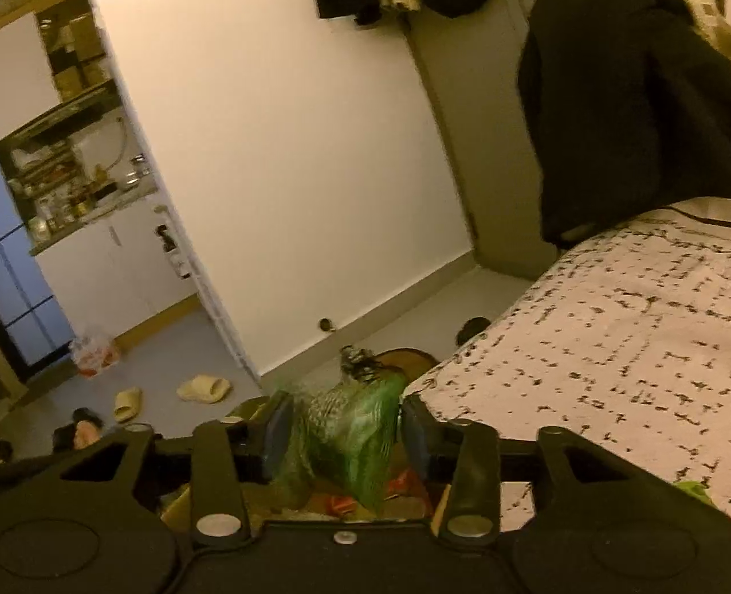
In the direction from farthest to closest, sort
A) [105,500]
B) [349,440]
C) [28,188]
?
[28,188]
[349,440]
[105,500]

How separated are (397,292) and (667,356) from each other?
1.20 m

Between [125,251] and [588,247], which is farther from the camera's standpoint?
[125,251]

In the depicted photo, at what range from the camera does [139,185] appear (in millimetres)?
2186

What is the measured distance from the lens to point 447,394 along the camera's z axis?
357mm

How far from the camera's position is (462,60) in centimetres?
115.9

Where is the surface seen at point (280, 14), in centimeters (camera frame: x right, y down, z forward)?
(-24.6, -85.7, 107.2)

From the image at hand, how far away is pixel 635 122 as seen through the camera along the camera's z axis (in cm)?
37.7

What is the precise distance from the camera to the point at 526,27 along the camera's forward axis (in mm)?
902

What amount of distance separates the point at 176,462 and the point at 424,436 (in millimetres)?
57

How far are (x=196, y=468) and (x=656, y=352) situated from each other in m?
0.35

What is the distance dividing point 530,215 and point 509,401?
1078mm

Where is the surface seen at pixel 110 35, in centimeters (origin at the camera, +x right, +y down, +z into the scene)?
(-69.6, -73.0, 86.3)

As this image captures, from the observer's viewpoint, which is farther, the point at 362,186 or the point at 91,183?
the point at 91,183

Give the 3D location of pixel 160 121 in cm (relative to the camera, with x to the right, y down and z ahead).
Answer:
(-55.5, -48.2, 100.1)

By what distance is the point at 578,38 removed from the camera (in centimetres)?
39.1

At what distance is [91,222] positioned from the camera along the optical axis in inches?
76.46

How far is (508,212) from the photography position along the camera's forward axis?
1.35 meters

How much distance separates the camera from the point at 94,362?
6.285 feet

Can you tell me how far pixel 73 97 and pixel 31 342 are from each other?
1.65m

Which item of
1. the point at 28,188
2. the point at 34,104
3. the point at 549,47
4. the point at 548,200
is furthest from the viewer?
the point at 28,188

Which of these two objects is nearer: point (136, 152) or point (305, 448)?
point (305, 448)

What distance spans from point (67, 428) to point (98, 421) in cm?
15.0
